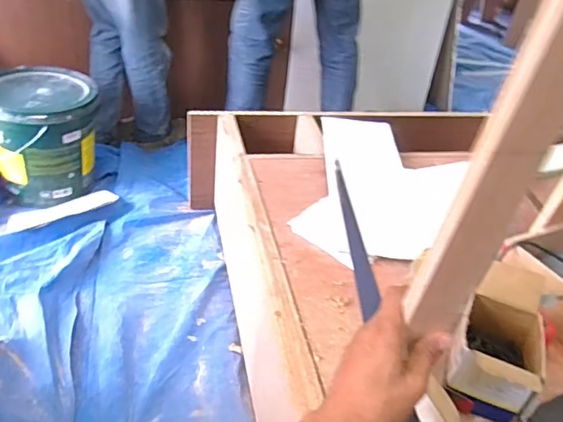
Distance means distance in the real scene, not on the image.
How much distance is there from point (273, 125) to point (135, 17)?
490 mm

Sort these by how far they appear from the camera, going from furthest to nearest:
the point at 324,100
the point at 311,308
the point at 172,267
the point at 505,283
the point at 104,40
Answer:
the point at 324,100
the point at 104,40
the point at 172,267
the point at 311,308
the point at 505,283

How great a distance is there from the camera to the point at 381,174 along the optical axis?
43.80 inches

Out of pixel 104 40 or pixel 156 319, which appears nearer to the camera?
pixel 156 319

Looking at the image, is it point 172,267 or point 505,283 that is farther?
point 172,267

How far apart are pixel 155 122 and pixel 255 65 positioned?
0.428m

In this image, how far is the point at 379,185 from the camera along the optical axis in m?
1.062

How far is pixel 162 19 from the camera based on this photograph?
1.498 metres

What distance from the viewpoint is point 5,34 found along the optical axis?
1649 millimetres

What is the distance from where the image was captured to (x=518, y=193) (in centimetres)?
39.9

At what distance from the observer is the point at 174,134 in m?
1.877

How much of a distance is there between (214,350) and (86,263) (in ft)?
1.380

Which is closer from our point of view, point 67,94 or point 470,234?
point 470,234

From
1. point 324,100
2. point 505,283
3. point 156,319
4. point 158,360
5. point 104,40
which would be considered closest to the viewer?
point 505,283

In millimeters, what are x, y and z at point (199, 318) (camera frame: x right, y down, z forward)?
(-192, 251, 1192)

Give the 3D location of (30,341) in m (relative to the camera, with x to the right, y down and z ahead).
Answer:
(-0.542, 0.282, 1.101)

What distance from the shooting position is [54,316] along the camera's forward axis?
115.4 cm

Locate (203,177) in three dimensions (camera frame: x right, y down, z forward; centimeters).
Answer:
(-22.8, -9.7, 149.6)

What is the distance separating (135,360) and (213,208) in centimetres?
56.0

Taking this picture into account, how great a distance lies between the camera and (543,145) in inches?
14.36

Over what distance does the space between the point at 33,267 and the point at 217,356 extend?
20.60 inches

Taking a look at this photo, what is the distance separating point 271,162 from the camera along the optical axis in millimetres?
1158

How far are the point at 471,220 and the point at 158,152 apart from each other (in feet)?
5.006
